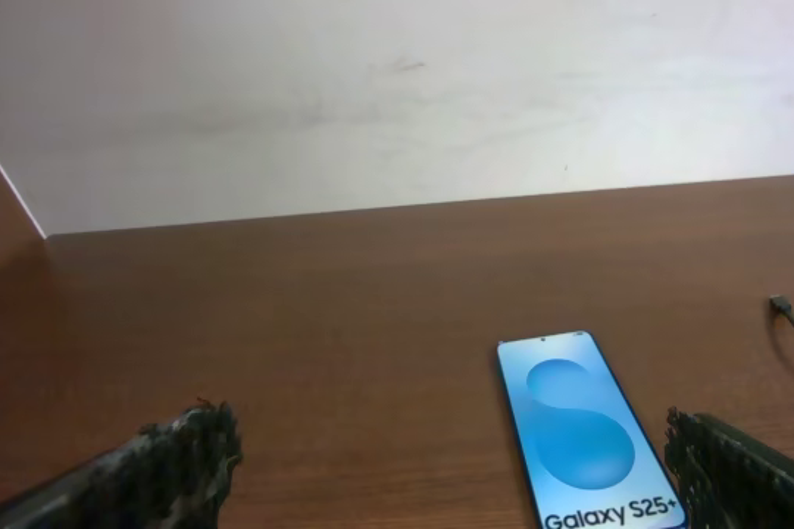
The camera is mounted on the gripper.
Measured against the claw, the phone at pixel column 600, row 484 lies right.
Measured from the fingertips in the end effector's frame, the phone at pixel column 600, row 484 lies 0.076 m right, 0.148 m down and 0.109 m forward.
